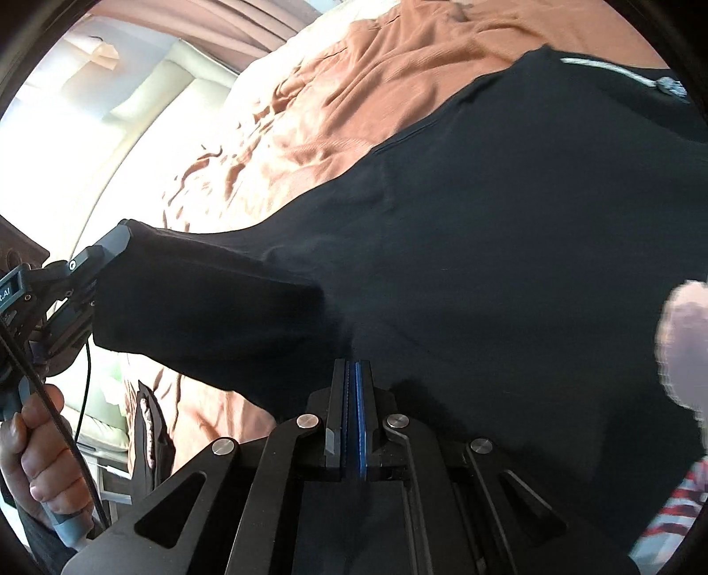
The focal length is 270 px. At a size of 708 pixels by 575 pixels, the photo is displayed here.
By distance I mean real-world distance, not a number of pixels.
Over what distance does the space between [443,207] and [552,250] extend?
68 millimetres

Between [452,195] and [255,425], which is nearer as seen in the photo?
[452,195]

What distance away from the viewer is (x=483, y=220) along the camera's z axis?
0.136 metres

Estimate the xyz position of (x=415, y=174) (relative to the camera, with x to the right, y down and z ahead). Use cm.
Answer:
(4.3, -7.9, 16.9)

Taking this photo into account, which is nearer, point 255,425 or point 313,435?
point 313,435

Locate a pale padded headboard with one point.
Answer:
(146, 93)

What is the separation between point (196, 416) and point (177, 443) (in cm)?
9.9

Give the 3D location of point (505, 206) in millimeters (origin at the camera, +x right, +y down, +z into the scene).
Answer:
(85, -48, 130)

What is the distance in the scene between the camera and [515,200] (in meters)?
0.127

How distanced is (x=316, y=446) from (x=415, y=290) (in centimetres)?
9.9

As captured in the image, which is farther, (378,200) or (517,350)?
(378,200)

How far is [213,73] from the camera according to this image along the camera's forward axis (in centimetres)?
87.2

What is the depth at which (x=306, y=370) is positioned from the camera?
0.546 ft

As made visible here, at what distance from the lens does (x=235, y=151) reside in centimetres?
58.5

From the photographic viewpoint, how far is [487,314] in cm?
12.3

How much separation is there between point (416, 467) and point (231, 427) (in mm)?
275

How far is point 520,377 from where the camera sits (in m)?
0.107

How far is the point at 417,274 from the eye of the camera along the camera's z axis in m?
0.151
